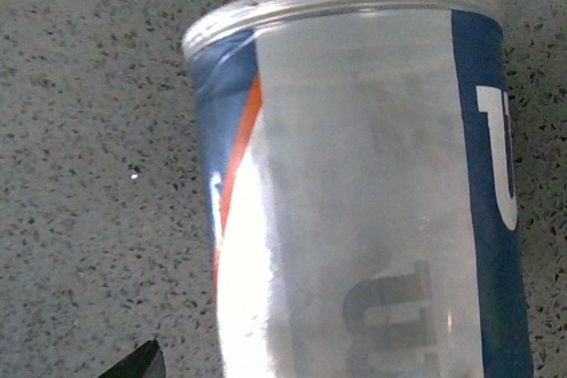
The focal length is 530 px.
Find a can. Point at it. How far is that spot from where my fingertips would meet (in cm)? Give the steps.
Where the fingertips would meet: pixel (378, 359), depth: about 10.0 cm
Can: pixel (352, 99), depth: about 9.7 cm
Forward = object depth - fingertip depth = 9.7 - 10.0 = -0.3 cm
Right of the fingertips: about -0.5 cm
Down from the fingertips: about -4.8 cm
Distance = sqrt(forward^2 + right^2 + down^2) = sqrt((-0.3)^2 + (-0.5)^2 + (-4.8)^2) = 4.8 cm
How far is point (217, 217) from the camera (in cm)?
11.2
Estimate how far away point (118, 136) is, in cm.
18.6
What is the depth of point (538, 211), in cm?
15.5
